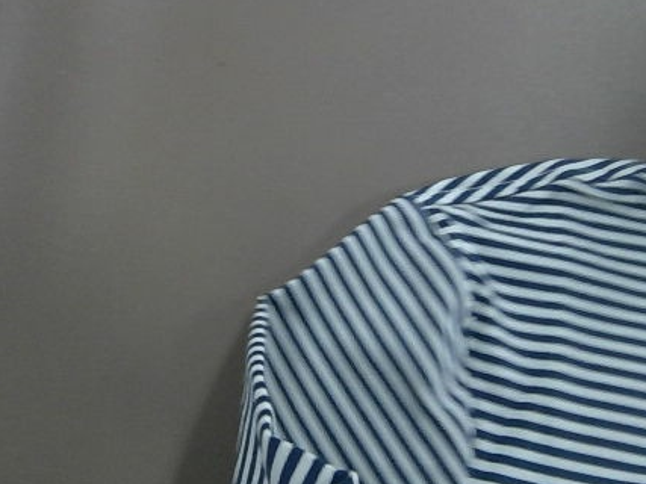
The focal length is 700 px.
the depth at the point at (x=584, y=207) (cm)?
27.8 centimetres
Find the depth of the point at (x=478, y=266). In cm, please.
25.5 centimetres
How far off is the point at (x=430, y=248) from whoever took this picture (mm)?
257 millimetres
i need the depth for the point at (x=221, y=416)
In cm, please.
23.5 centimetres
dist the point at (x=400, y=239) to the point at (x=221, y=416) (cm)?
8.9 centimetres
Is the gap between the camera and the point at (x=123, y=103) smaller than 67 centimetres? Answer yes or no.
yes
